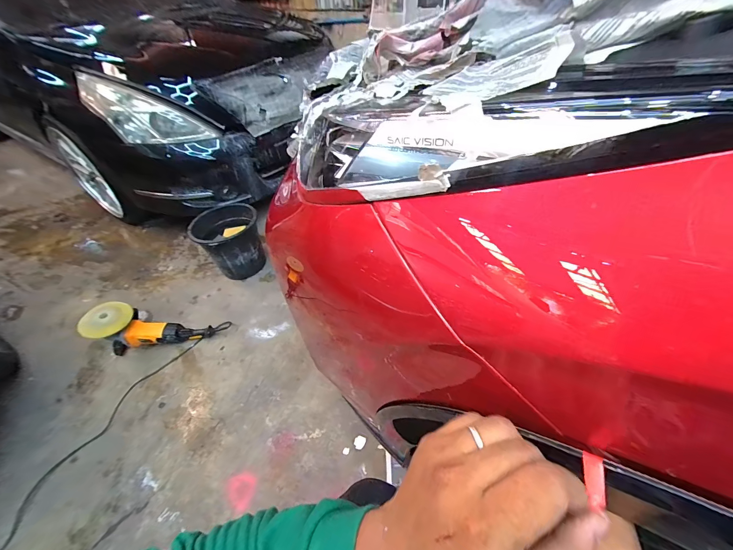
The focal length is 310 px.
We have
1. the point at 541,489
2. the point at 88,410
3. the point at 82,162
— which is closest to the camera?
the point at 541,489

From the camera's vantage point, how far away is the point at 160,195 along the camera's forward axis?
163.7 cm

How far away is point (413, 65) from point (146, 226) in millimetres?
2128

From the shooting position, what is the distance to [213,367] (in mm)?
1214

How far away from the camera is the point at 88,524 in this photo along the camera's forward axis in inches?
34.36

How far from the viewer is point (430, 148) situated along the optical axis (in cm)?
22.2

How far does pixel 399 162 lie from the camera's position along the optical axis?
0.788 feet

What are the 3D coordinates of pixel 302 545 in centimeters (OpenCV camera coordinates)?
(-4.8, 20.4, 23.3)

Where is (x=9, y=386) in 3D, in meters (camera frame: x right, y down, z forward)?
(-1.427, 0.446, 1.234)

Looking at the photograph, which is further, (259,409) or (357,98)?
(259,409)

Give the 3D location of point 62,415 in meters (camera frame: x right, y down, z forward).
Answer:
(-1.103, 0.509, 1.121)

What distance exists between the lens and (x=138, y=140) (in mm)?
1632

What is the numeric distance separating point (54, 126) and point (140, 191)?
0.812 metres

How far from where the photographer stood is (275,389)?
3.677 feet

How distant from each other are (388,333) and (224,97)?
1440 millimetres

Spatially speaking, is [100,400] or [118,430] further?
[100,400]

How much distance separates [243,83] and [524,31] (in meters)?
1.692

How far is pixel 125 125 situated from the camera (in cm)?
153.5

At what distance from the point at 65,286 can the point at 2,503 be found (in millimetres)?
1064

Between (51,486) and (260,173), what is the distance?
5.014 feet

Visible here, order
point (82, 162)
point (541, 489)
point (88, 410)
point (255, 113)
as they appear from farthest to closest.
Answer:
point (82, 162) → point (255, 113) → point (88, 410) → point (541, 489)

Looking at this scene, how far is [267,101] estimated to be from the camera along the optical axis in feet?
5.417

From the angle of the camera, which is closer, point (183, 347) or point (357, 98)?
point (357, 98)
